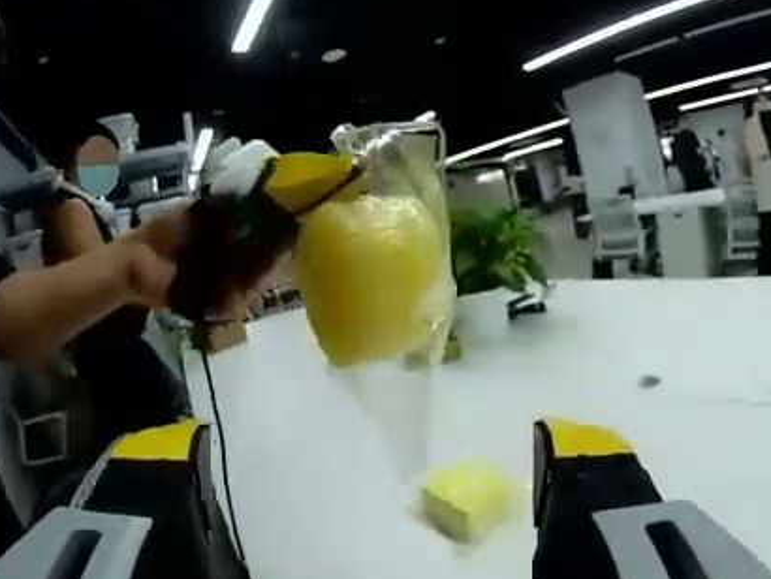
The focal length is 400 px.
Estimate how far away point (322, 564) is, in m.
0.316
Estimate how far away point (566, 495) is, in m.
0.067
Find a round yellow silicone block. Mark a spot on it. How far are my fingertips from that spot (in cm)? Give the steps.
Where the fingertips would meet: at (403, 416), depth ≈ 12.8 cm
Round yellow silicone block: at (369, 250), depth ≈ 15.4 cm
Forward = object depth - fingertip depth = 15.4 - 12.8 = 2.6 cm
Right of the fingertips ≈ -1.2 cm
Down from the fingertips ≈ -5.7 cm
Total distance = √(forward² + right² + down²) = √(2.6² + (-1.2)² + (-5.7)²) = 6.4 cm
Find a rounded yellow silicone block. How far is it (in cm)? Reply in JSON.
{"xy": [465, 495], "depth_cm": 33.9}
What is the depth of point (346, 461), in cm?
52.6
